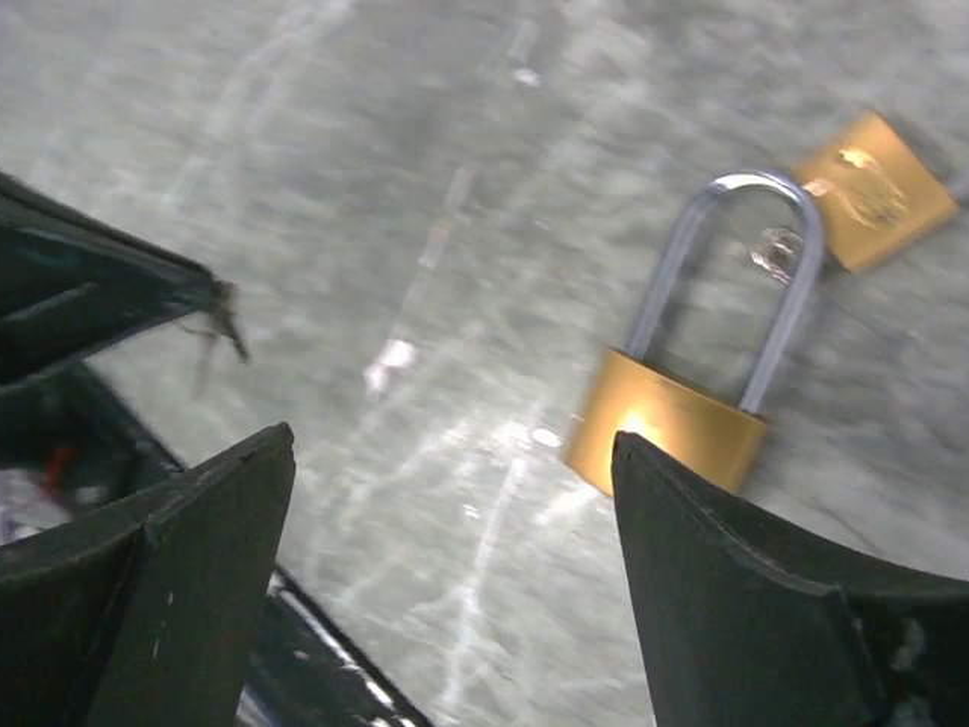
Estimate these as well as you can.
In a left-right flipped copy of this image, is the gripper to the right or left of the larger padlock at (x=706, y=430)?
right
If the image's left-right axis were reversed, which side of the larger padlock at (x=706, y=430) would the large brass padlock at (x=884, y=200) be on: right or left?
left
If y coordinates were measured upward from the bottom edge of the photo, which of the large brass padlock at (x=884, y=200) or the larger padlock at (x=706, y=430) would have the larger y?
the large brass padlock
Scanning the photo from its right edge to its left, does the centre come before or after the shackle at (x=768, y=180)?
after
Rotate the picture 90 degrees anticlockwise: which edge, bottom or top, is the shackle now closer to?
top
